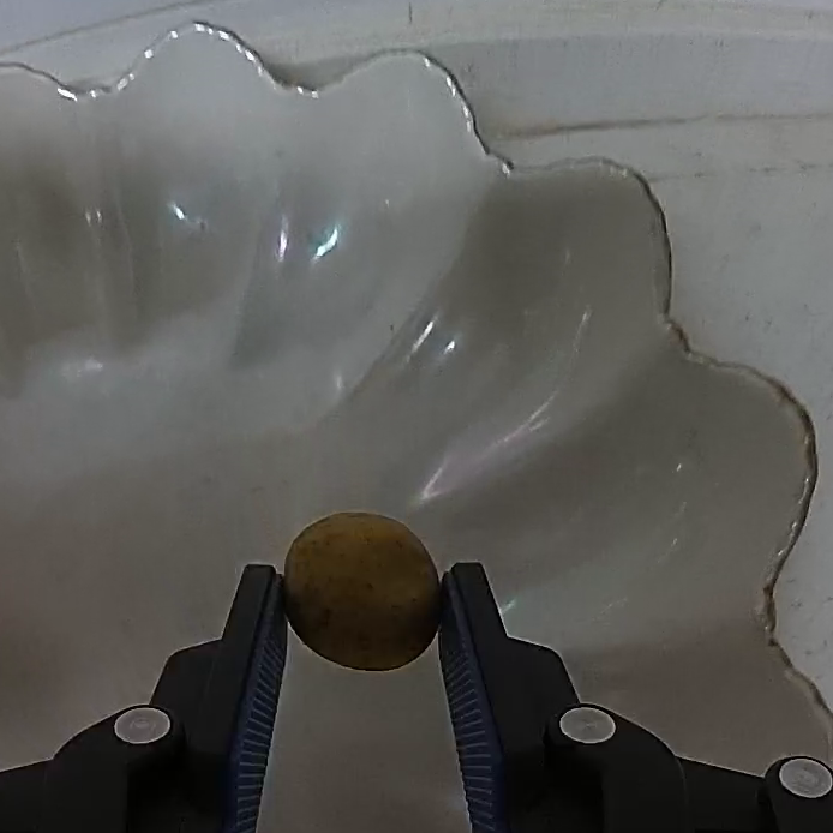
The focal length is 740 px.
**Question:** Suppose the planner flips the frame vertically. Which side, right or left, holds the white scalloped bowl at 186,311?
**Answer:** Left.

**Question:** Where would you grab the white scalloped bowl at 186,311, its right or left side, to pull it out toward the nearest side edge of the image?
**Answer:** Left.

